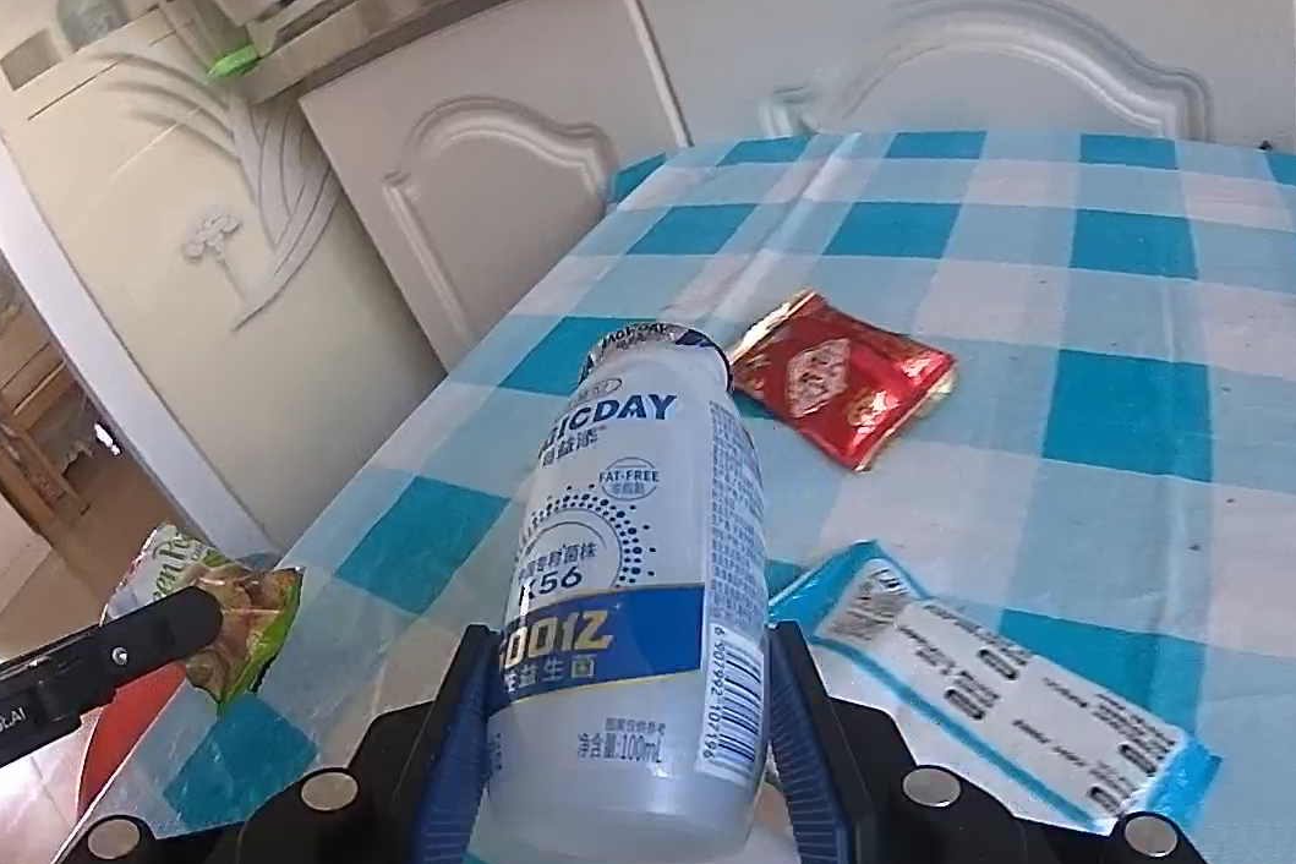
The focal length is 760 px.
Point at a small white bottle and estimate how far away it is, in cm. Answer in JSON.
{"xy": [625, 743], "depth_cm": 8.7}
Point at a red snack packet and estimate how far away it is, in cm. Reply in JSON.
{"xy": [830, 372], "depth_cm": 24.2}
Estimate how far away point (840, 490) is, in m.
0.22
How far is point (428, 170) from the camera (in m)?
0.64
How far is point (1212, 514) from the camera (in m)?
0.17
